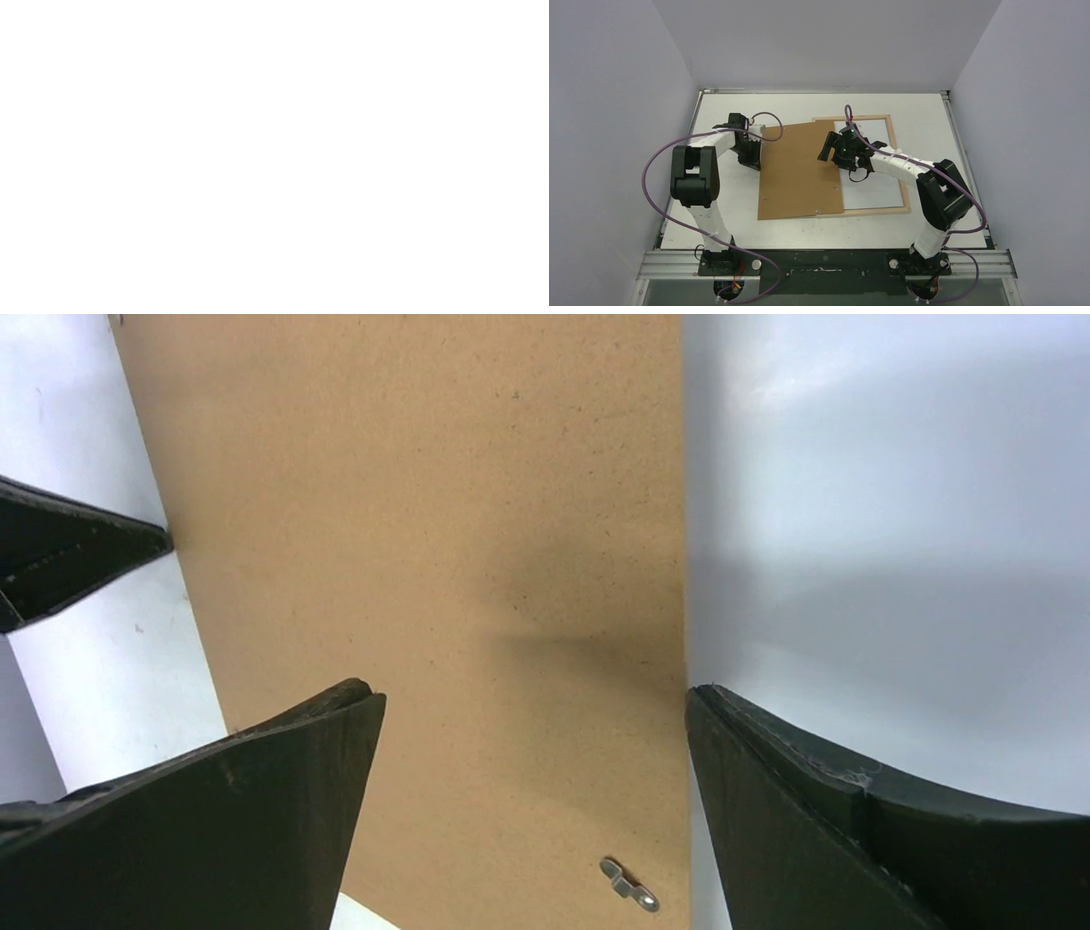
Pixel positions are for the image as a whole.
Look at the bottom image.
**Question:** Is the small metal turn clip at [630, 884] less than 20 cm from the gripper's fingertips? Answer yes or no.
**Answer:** yes

